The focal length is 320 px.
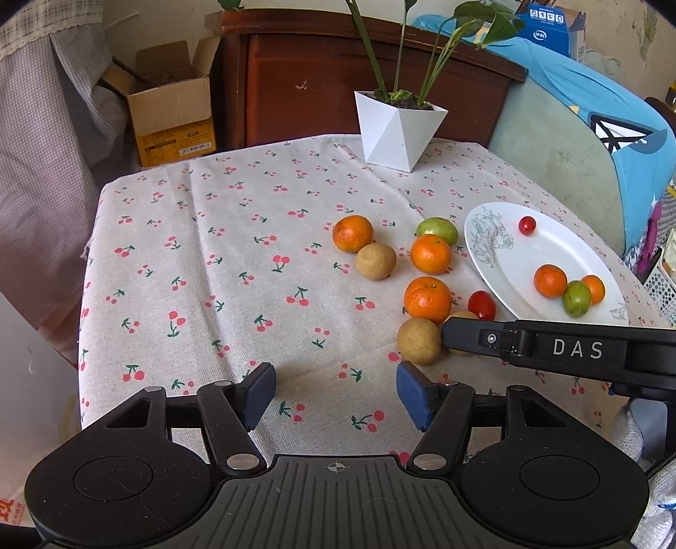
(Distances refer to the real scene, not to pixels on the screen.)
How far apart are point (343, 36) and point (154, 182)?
0.264 metres

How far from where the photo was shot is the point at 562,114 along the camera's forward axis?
38.0 centimetres

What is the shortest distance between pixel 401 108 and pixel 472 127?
0.814 feet

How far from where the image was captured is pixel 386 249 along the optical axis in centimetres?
22.2

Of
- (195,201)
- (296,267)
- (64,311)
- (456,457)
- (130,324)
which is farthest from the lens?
(64,311)

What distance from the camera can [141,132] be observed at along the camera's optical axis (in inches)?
14.60

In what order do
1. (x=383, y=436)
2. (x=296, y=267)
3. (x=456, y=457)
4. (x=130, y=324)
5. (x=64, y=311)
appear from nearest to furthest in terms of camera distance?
1. (x=456, y=457)
2. (x=383, y=436)
3. (x=130, y=324)
4. (x=296, y=267)
5. (x=64, y=311)

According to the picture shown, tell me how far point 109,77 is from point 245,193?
342 mm

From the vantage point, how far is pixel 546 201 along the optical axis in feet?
1.283

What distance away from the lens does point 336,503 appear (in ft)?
0.153

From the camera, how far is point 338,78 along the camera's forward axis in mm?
342

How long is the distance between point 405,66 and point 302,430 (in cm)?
43.1

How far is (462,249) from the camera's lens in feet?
0.905

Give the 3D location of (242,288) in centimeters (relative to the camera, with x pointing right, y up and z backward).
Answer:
(-6.3, -0.9, -20.6)

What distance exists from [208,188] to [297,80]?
0.551 feet

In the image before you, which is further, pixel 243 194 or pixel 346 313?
pixel 243 194

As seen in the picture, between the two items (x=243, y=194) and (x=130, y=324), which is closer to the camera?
(x=130, y=324)

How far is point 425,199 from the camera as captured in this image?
329mm

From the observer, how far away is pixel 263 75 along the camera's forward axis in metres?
0.304

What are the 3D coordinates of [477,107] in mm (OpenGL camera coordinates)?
(235, 287, -453)

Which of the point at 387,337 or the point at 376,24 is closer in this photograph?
the point at 387,337

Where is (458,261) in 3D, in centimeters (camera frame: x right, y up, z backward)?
(10.3, 1.2, -26.1)

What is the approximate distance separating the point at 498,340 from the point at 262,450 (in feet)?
0.414
